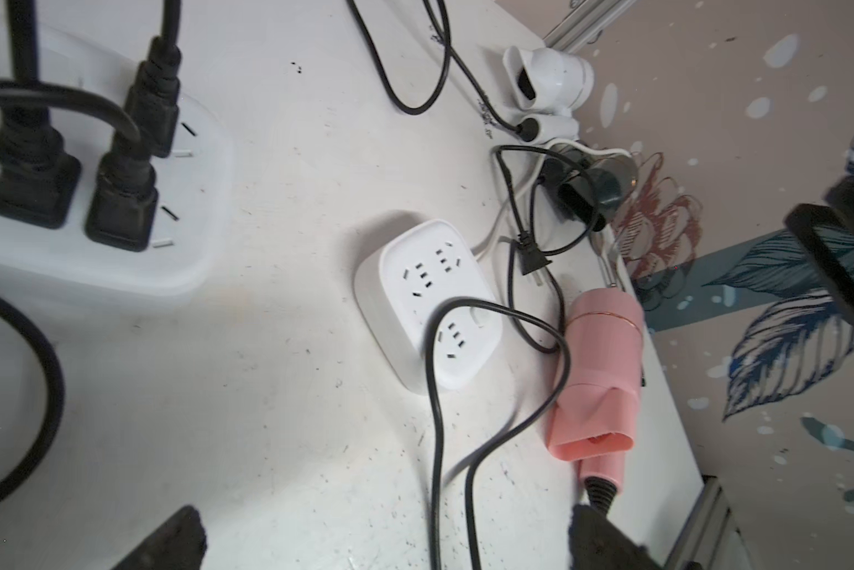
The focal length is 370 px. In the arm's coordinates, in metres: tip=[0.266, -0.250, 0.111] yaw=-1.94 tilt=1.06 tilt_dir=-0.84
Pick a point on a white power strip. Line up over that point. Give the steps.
White power strip: pixel (424, 269)
Going straight down, the gripper lands at: (245, 509)
Offset right in the picture: about 0.083 m
Offset up in the picture: about 0.126 m
Picture right, in the arm's axes = (cos(yaw), sin(yaw)) = (cos(-1.94), sin(-1.94)) = (-0.361, -0.933)
Picture up, in the arm's axes = (-sin(yaw), cos(yaw)) = (0.933, -0.361)
Move = offset right * picture right + offset up * picture up = 0.083 * (-0.361, -0.933) + 0.126 * (0.933, -0.361) = (0.088, -0.123) m
Target = tip + move = (0.266, -0.250) + (0.088, -0.123) = (0.354, -0.373) m
Length of the move = sqrt(0.088^2 + (-0.123)^2) = 0.151 m
Lined up before the move (within 0.02 m)? 0.151 >= 0.02, so no
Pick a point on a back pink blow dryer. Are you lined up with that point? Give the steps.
Back pink blow dryer: pixel (593, 426)
Going straight down, the gripper lands at: (245, 509)
Offset right in the picture: about 0.244 m
Offset up in the picture: about 0.047 m
Picture right, in the arm's axes = (cos(yaw), sin(yaw)) = (cos(-1.94), sin(-1.94)) = (-0.361, -0.933)
Picture up, in the arm's axes = (-sin(yaw), cos(yaw)) = (0.933, -0.361)
Move = offset right * picture right + offset up * picture up = 0.244 * (-0.361, -0.933) + 0.047 * (0.933, -0.361) = (-0.044, -0.245) m
Target = tip + move = (0.266, -0.250) + (-0.044, -0.245) = (0.222, -0.495) m
Length of the move = sqrt((-0.044)^2 + (-0.245)^2) = 0.249 m
Lined up (within 0.02 m)? 0.249 >= 0.02, so no
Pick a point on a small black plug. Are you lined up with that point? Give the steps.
Small black plug: pixel (118, 226)
Going straight down, the gripper lands at: (245, 509)
Offset right in the picture: about -0.072 m
Offset up in the picture: about 0.087 m
Picture right, in the arm's axes = (cos(yaw), sin(yaw)) = (cos(-1.94), sin(-1.94)) = (-0.361, -0.933)
Picture up, in the arm's axes = (-sin(yaw), cos(yaw)) = (0.933, -0.361)
Move = offset right * picture right + offset up * picture up = -0.072 * (-0.361, -0.933) + 0.087 * (0.933, -0.361) = (0.107, 0.036) m
Target = tip + move = (0.266, -0.250) + (0.107, 0.036) = (0.373, -0.214) m
Length of the move = sqrt(0.107^2 + 0.036^2) = 0.113 m
Lined up (within 0.02 m)? 0.113 >= 0.02, so no
